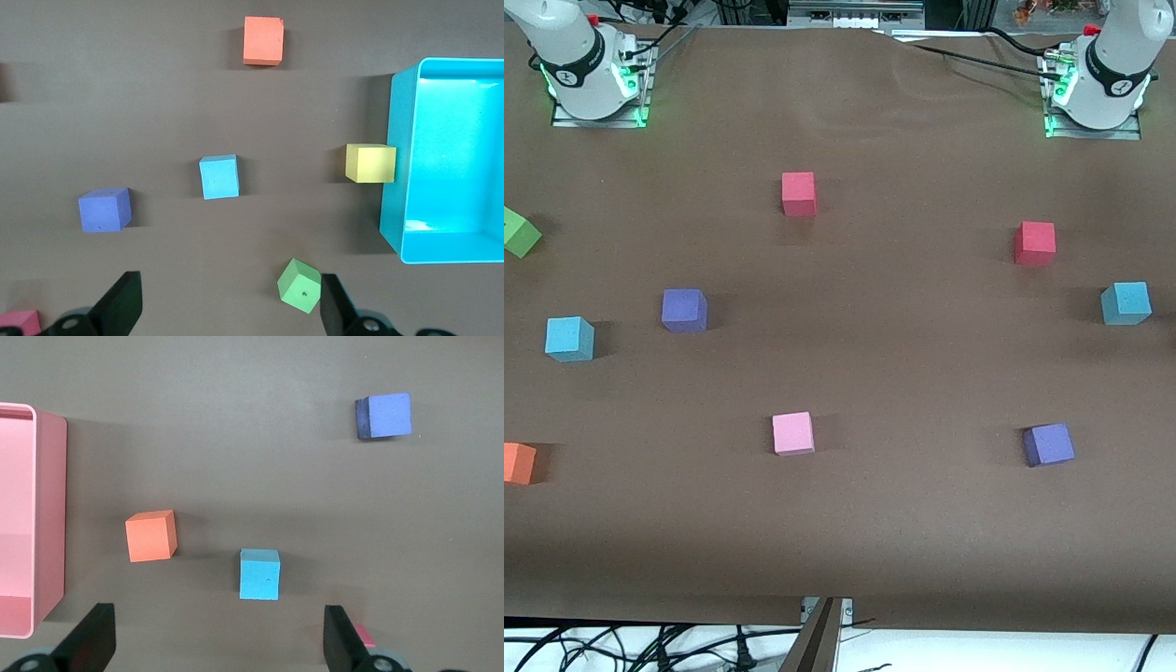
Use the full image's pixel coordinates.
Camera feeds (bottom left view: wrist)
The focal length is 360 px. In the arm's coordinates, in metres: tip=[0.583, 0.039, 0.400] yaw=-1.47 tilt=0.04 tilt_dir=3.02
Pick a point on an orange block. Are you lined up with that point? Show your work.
Orange block: pixel (152, 534)
Spot straight below the gripper: (239, 485)
Gap right in the image ≈ -0.128 m
Gap up in the image ≈ -0.060 m
Image right, in the arm's axes = (cos(yaw), sin(yaw)) = (cos(-1.47), sin(-1.47)) = (0.101, -0.995)
Image up, in the arm's axes = (-sin(yaw), cos(yaw)) = (0.995, 0.101)
Move = gap right · image right + gap up · image up = -0.128 · (0.101, -0.995) + (-0.060) · (0.995, 0.101) = (-0.073, 0.121) m
Target = tip + move = (0.583, 0.039) + (-0.073, 0.121) = (0.510, 0.160) m
Distance to move = √((-0.073)² + 0.121²) = 0.141 m
Lined up (within 0.02 m)? 0.141 ≥ 0.02, so no
